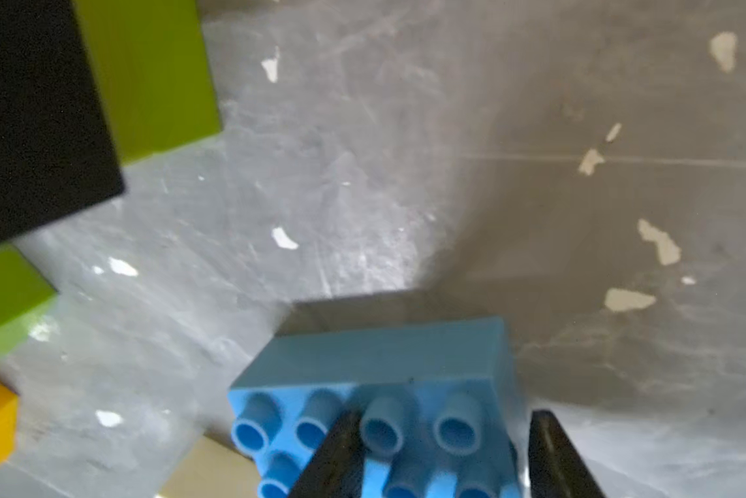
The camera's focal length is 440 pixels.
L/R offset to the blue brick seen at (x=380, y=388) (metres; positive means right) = -0.012
